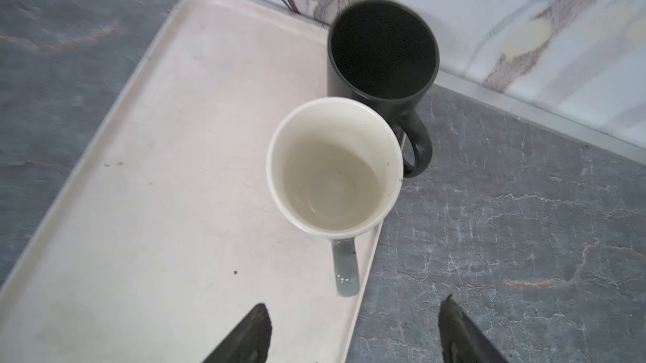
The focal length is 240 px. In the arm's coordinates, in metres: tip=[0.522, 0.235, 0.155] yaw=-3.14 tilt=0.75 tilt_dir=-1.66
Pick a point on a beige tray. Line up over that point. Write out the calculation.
Beige tray: at (166, 243)
Going straight down, the gripper lands at: (338, 280)
Offset right in the image ≈ -0.154 m
Offset up in the image ≈ 0.030 m
Image right, in the arm's axes = (cos(yaw), sin(yaw)) = (cos(-3.14), sin(-3.14)) = (-1.000, -0.002)
Image up, in the arm's axes = (-sin(yaw), cos(yaw)) = (0.002, -1.000)
Move = offset right × image right + offset up × image up = -0.154 × (-1.000, -0.002) + 0.030 × (0.002, -1.000) = (0.154, -0.030) m
Target = tip + move = (0.522, 0.235) + (0.154, -0.030) = (0.676, 0.205) m
Distance to move = √(0.154² + (-0.030)²) = 0.157 m
Lined up to begin with (within 0.02 m)? 0.157 ≥ 0.02, so no
